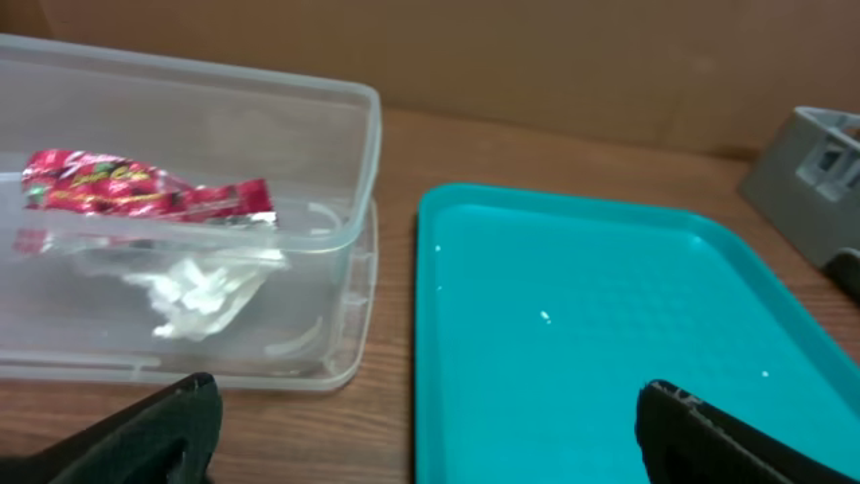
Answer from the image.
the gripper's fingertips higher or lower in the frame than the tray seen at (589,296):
lower
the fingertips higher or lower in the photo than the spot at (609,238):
lower
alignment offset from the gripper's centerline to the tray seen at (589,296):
right 118 millimetres, down 108 millimetres
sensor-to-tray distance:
328 millimetres
